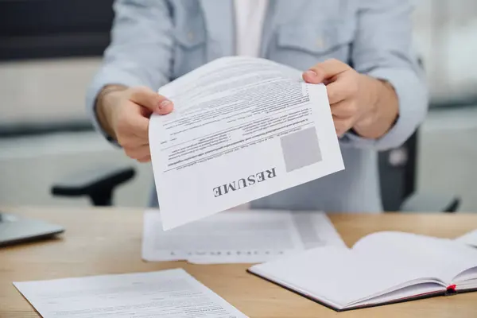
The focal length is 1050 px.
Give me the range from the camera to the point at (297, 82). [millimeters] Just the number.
1116
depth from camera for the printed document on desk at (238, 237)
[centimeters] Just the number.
123.9
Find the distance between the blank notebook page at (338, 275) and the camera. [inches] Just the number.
42.4
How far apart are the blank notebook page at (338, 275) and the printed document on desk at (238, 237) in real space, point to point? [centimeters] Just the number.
19.4
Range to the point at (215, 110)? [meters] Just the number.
1.076
